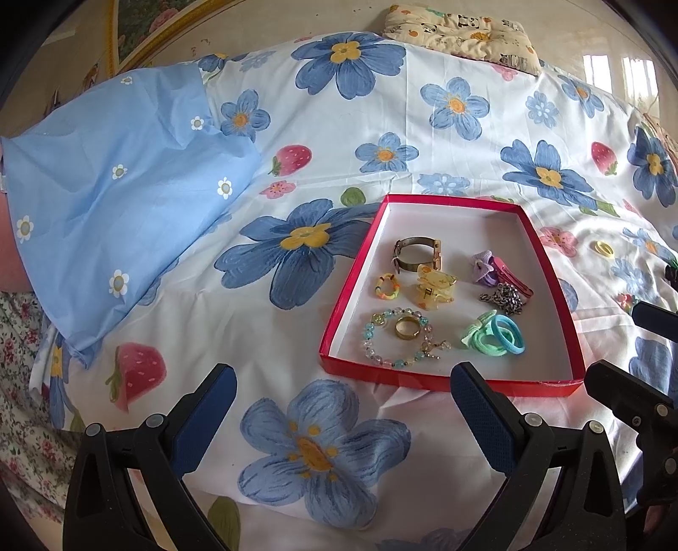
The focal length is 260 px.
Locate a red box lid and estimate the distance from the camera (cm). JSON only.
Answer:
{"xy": [563, 313], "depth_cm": 17.7}

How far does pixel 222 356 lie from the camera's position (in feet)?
0.801

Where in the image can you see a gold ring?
(409, 328)

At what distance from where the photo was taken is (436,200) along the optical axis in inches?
14.21

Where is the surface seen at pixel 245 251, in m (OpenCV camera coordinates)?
(-0.155, -0.062, 0.391)

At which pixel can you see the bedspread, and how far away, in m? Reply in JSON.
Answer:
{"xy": [321, 457], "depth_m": 0.158}

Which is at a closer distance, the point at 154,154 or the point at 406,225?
the point at 406,225

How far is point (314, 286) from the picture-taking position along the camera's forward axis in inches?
12.13

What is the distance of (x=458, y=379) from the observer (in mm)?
103

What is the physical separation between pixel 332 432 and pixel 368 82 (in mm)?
675

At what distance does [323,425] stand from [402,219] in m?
0.298

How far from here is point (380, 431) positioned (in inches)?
6.11

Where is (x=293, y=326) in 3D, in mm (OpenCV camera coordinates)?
(-50, 37, 261)

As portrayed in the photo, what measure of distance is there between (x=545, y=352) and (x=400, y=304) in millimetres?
148

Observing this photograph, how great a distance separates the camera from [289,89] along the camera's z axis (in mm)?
515

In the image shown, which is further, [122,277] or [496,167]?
[496,167]

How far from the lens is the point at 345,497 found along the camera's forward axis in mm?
141

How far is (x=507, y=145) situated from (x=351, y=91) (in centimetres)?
41.1

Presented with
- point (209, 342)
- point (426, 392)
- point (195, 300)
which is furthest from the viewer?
point (195, 300)

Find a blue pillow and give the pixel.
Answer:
(118, 211)

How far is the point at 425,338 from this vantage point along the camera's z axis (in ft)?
0.697
